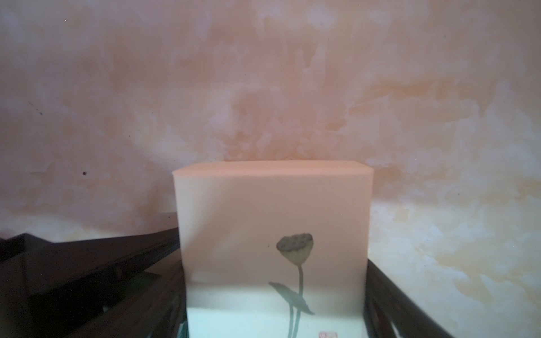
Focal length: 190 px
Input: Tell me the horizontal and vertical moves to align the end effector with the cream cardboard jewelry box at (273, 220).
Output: Right: 0.0 centimeters; up: 3.4 centimeters.
